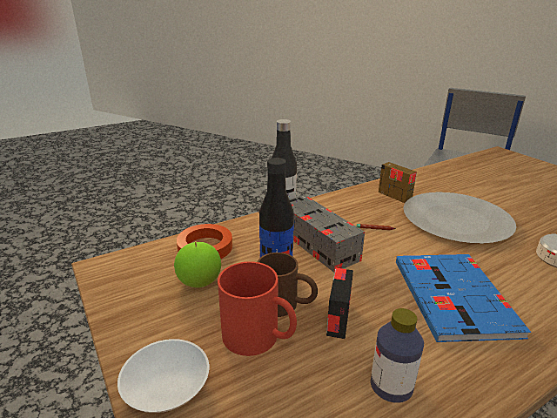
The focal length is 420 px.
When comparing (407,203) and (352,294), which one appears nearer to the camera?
(352,294)

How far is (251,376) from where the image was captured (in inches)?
22.97

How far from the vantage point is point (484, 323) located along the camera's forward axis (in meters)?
0.657

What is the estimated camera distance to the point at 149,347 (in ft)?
1.950

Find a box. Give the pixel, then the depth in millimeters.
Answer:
(397,182), 1052 millimeters

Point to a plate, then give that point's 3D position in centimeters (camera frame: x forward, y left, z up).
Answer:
[459,217], at (98.3, -42.6, -1.9)

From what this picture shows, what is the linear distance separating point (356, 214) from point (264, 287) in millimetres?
420

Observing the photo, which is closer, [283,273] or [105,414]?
[283,273]

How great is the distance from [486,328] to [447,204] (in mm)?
452

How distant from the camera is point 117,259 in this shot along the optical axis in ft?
2.735

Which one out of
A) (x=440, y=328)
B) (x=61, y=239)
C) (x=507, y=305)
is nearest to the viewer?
(x=440, y=328)

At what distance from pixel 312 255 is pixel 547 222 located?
1.882ft

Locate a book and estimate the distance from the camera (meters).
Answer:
(459,300), 0.706 meters

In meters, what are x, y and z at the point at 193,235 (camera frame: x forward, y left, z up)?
(0.889, 0.180, -0.056)

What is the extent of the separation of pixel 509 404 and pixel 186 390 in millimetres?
424

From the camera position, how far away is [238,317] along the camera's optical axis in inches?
22.95

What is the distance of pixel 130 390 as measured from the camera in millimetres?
546

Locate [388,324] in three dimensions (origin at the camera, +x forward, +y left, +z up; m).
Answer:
(0.532, -0.140, -0.146)

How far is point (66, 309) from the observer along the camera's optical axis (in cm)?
203.7

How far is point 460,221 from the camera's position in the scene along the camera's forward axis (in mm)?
965
